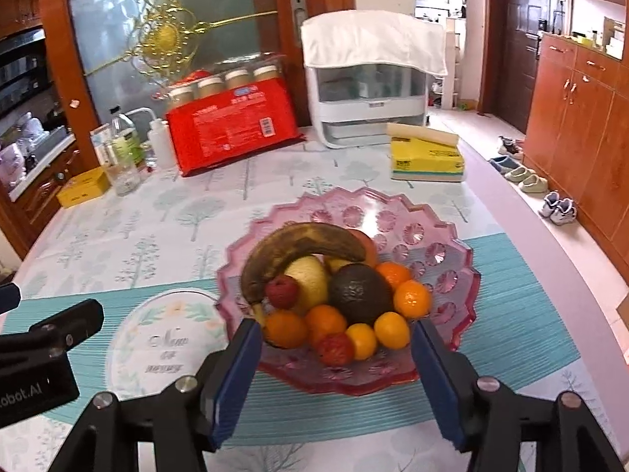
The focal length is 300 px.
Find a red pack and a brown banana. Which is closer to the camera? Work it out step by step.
Red pack: pixel (234, 123), depth ≈ 60.1 cm
Brown banana: pixel (291, 241), depth ≈ 29.2 cm
Comparison: 29.2 < 60.1
Closer: brown banana
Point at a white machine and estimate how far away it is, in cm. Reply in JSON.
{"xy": [369, 62], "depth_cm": 49.1}
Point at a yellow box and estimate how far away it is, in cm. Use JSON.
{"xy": [88, 186], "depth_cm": 60.5}
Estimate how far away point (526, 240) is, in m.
0.410
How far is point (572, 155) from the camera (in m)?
1.436
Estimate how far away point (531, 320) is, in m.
0.310
